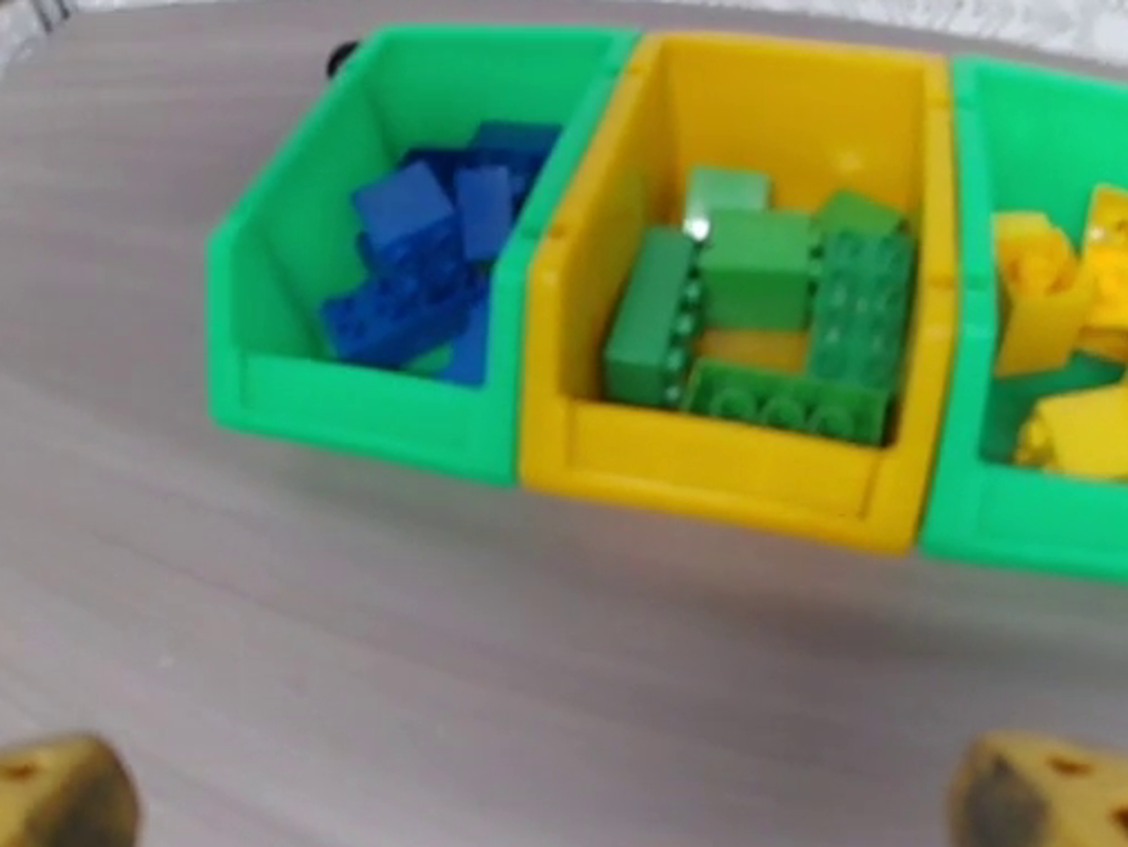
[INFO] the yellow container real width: 12.1 centimeters
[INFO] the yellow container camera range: 34.4 centimeters
